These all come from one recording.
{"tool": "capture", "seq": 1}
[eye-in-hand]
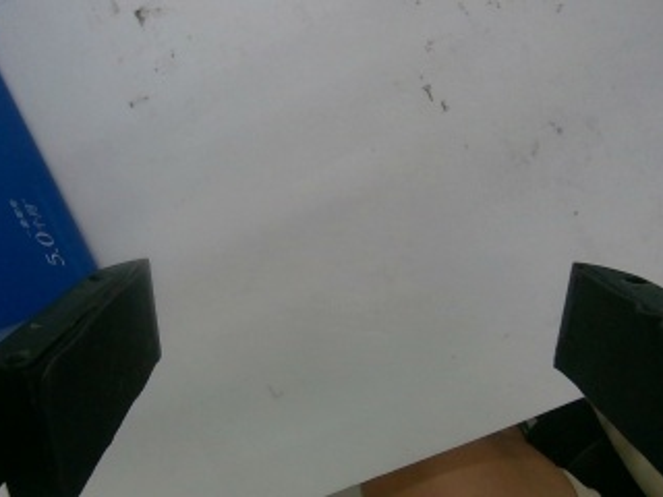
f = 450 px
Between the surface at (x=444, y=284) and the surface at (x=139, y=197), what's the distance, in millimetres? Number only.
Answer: 158
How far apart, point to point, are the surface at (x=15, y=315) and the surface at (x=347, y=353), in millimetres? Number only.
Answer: 145
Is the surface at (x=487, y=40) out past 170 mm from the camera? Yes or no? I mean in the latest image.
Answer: Yes.
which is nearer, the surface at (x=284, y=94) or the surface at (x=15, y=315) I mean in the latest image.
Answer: surface at (x=15, y=315)
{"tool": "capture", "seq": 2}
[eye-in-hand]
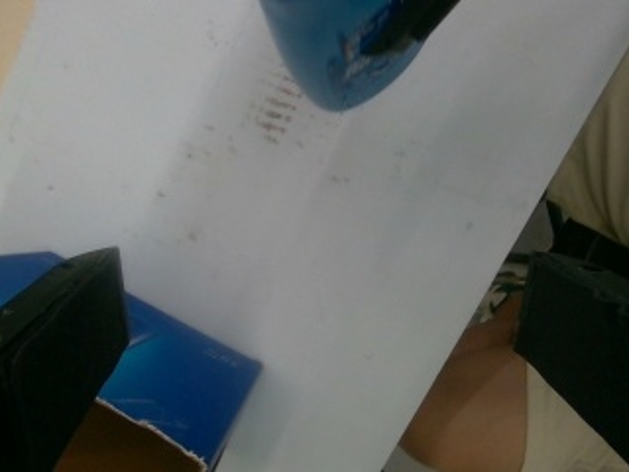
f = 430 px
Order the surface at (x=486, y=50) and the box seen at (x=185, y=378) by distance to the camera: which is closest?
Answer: box seen at (x=185, y=378)
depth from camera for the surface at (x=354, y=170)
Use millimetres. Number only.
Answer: 389
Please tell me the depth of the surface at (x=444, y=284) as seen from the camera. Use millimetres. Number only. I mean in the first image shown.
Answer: 219
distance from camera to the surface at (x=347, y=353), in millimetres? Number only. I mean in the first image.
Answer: 225
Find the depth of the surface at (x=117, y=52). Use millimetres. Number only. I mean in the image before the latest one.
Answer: 219
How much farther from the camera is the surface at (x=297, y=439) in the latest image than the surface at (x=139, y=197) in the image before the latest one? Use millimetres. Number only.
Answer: 183
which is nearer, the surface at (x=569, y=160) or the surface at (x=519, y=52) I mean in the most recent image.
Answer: surface at (x=519, y=52)
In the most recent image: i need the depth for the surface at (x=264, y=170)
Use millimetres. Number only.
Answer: 394
